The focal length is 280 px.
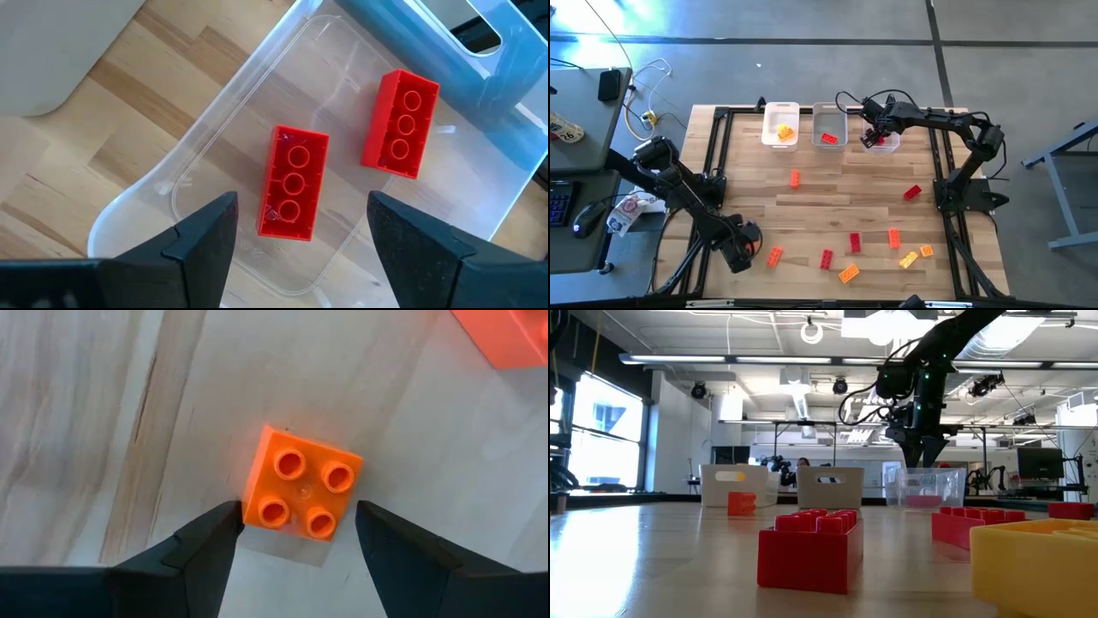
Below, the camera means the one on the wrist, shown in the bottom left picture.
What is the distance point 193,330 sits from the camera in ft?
0.30

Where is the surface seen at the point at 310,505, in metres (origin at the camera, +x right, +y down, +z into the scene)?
(0.011, 0.013, 0.091)

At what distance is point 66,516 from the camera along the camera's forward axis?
105 mm

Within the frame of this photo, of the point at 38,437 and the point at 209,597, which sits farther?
the point at 38,437

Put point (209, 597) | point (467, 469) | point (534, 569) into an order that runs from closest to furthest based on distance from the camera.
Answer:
point (209, 597) < point (467, 469) < point (534, 569)

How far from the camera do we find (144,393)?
96 mm

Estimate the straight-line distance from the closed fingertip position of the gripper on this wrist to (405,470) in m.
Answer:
0.05

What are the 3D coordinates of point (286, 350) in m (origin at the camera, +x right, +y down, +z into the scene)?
(0.004, -0.041, 0.097)

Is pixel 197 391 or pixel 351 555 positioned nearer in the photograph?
pixel 197 391

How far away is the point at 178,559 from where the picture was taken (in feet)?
0.20

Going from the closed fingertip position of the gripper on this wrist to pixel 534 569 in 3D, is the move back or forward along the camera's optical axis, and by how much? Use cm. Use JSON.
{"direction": "forward", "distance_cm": 3.3}

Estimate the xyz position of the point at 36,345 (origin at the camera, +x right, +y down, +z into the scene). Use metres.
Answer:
(-0.076, -0.039, 0.088)

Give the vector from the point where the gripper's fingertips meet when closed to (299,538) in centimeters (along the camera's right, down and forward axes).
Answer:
(0.0, 1.2, 1.2)

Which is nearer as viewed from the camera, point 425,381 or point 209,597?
point 209,597

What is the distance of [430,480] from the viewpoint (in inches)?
4.73

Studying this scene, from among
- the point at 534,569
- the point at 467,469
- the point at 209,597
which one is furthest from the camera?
the point at 534,569

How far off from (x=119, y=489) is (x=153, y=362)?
0.05 meters

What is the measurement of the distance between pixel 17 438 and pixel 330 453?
0.352ft

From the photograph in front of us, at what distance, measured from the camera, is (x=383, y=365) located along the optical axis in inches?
4.05

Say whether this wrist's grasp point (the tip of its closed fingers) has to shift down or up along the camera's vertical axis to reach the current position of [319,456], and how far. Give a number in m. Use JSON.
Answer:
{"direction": "up", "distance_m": 0.022}

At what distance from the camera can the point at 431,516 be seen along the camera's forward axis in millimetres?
126

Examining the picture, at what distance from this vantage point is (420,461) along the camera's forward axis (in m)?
0.12

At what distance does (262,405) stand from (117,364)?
0.166ft

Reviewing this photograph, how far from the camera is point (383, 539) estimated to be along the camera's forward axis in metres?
0.09

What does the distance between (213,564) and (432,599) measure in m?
0.06

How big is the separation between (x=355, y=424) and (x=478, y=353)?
0.05 meters

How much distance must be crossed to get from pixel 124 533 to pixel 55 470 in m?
0.03
